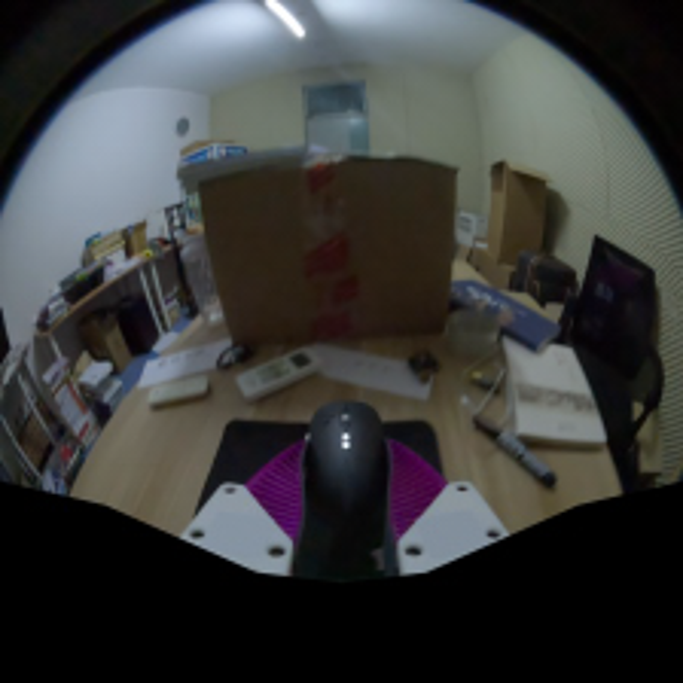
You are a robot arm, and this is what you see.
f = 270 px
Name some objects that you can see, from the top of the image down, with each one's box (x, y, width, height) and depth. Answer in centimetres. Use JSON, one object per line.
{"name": "blue box", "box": [180, 143, 67, 22], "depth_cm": 229.8}
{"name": "large cardboard box", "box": [198, 159, 259, 186], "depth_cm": 38.9}
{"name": "large cardboard box", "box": [488, 162, 61, 103], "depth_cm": 143.4}
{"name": "small white box", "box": [454, 210, 34, 37], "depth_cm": 262.9}
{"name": "clear plastic bottle", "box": [180, 235, 43, 91], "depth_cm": 48.0}
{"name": "large cardboard box", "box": [470, 244, 45, 46], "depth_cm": 199.2}
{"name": "white book", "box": [503, 338, 104, 107], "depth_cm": 29.0}
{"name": "white paper sheet", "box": [137, 338, 95, 49], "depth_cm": 43.5}
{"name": "white paper sheet", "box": [314, 345, 119, 54], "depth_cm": 42.5}
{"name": "white remote control", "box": [238, 348, 82, 51], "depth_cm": 37.2}
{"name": "white remote control", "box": [149, 375, 61, 34], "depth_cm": 37.2}
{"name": "black marker pen", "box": [473, 415, 82, 73], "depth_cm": 24.8}
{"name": "black mouse pad", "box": [195, 421, 247, 91], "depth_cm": 28.8}

